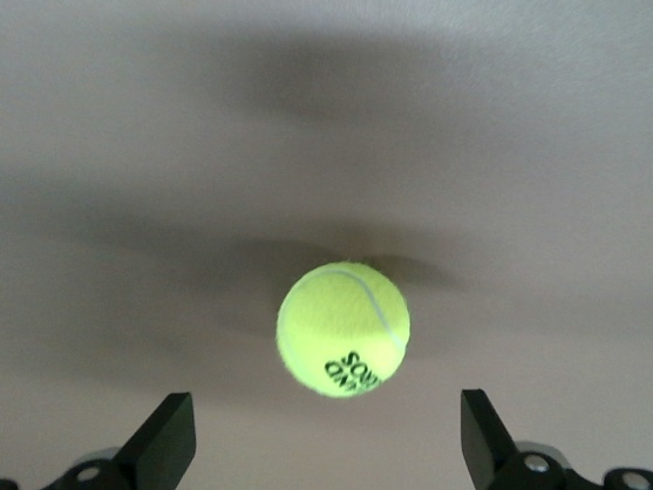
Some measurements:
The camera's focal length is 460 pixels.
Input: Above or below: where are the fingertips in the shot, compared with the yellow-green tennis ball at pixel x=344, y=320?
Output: Below.
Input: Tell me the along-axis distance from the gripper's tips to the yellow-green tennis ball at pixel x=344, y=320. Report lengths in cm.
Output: Approximately 4.4 cm.
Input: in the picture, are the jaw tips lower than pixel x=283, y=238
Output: Yes.
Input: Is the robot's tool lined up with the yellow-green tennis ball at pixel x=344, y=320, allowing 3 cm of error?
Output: Yes
